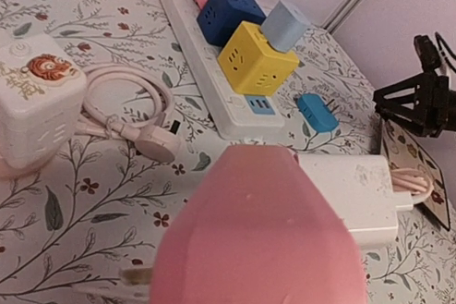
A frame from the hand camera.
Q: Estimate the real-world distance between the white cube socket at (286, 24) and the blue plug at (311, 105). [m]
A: ~0.173 meters
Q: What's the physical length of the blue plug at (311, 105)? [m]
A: ~0.067 meters
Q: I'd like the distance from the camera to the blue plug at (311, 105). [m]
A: ~0.455 meters
